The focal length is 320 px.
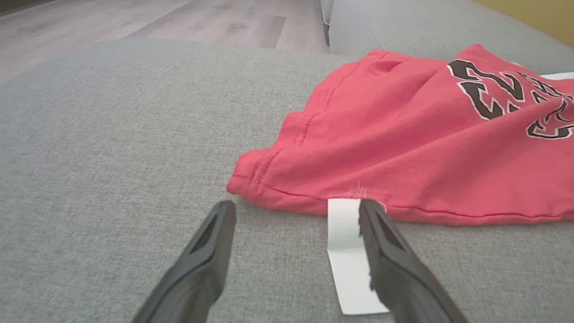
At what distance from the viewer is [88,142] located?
214mm

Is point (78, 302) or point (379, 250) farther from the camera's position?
point (78, 302)

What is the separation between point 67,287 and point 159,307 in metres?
0.102

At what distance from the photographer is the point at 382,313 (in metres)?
0.135

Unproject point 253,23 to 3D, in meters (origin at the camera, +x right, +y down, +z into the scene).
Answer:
(-0.205, -0.856, 2.033)

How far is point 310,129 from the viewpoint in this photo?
0.217 m

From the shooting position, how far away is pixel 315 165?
0.178 m

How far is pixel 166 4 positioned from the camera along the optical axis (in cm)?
225.3

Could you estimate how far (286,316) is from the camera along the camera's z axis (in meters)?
0.133

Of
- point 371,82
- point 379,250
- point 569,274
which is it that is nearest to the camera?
point 379,250

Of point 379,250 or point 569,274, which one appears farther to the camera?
point 569,274

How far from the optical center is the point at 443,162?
18.9 centimetres

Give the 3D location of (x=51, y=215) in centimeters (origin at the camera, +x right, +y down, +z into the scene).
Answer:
(-12.3, 2.8, 16.4)

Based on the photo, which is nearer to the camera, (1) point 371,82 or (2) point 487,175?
(2) point 487,175

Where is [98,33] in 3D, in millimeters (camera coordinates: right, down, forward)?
(-916, -622, 1588)

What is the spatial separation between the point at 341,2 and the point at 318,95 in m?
1.190

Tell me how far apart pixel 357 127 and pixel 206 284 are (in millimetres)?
173

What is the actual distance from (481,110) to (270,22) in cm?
205.5

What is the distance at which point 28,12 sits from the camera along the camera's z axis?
1.800 meters

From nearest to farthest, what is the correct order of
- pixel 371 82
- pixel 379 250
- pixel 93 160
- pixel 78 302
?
pixel 379 250 < pixel 78 302 < pixel 93 160 < pixel 371 82

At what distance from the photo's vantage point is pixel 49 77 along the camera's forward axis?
0.309 meters

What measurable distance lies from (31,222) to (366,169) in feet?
0.587

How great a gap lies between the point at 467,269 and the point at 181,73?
0.938 ft
